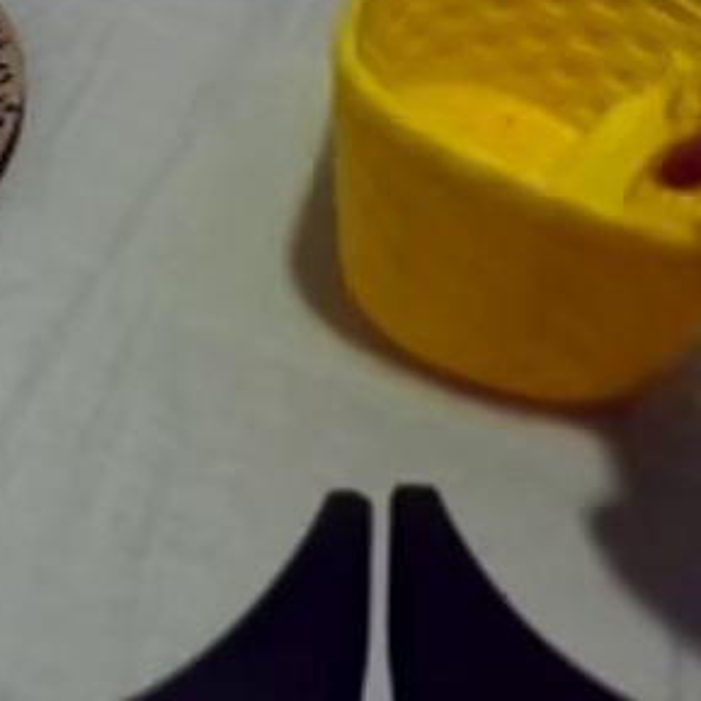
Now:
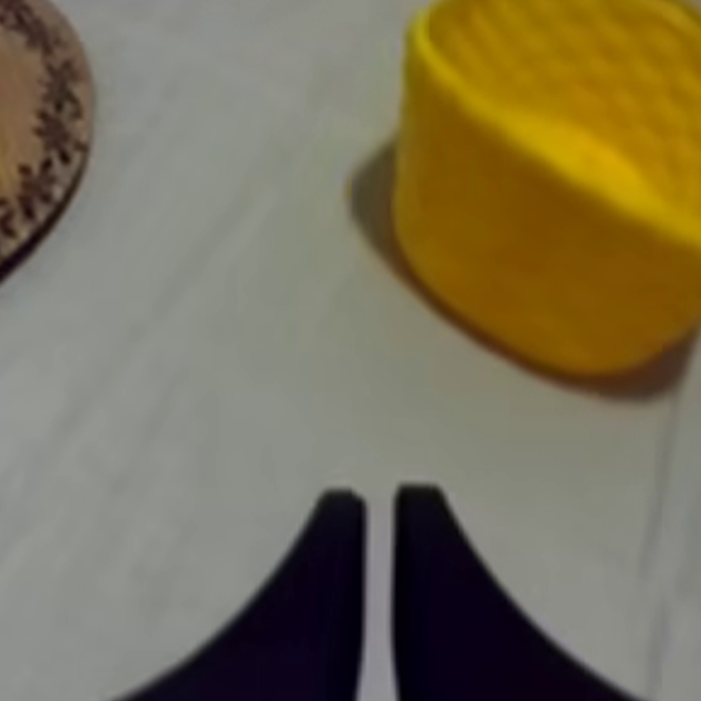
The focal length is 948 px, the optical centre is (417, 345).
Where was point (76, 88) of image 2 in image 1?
[3, 55]
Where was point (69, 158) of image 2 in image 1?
[1, 121]
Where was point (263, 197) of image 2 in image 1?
[205, 137]
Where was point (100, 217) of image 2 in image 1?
[40, 176]
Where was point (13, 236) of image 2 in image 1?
out of view
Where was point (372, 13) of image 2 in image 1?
out of view
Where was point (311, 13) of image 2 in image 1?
out of view
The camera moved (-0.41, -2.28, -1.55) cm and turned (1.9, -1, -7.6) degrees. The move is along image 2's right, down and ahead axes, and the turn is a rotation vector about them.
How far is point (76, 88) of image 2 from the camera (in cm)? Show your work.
In image 1: (3, 55)
Lens distortion: too large to triangulate
Depth ~ 41.0 cm
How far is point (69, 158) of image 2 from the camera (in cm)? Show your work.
In image 1: (1, 121)
Lens distortion: too large to triangulate
Depth ~ 38.2 cm
